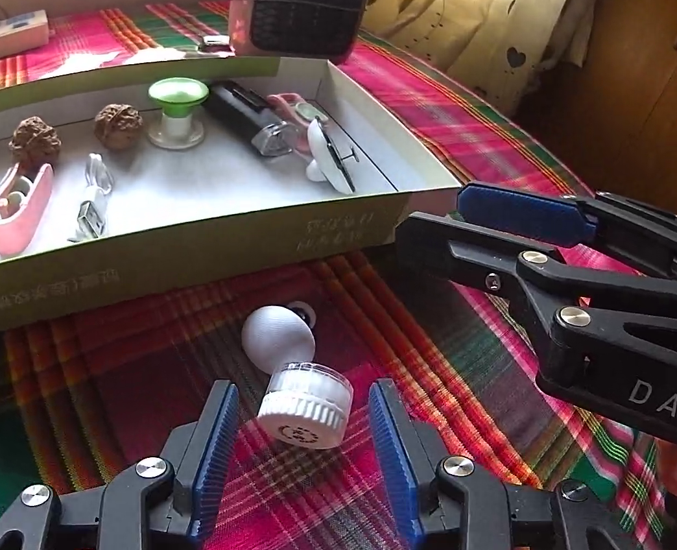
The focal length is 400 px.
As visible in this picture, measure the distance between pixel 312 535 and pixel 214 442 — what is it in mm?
52

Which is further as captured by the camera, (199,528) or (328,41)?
(328,41)

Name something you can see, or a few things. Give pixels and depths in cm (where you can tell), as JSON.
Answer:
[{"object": "green-rimmed box", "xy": [172, 263], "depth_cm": 13.1}, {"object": "white bulb-shaped gadget", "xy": [279, 344], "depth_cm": 12.3}, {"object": "USB cable", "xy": [93, 211]}, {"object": "green-topped knob", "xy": [178, 107], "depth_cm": 18.0}, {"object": "pink case", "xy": [25, 213], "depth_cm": 12.6}]

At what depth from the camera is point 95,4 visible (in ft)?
1.206

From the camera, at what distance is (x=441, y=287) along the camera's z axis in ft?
0.633

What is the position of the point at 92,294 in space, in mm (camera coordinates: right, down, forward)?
(-86, 6, 121)

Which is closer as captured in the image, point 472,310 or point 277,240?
point 277,240

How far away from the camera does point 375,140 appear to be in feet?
0.777

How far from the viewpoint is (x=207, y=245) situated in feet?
0.436

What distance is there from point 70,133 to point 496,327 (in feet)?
0.844

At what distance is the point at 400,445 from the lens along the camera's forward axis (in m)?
0.086

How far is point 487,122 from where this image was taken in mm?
380

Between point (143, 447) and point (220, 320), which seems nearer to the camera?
point (143, 447)

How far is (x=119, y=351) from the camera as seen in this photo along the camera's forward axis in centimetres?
12.4

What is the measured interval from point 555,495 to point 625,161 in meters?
0.989

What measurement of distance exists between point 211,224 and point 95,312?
0.057 metres

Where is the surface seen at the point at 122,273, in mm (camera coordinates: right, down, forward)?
(-73, -1, 122)

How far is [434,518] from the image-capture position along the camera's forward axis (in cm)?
6.6
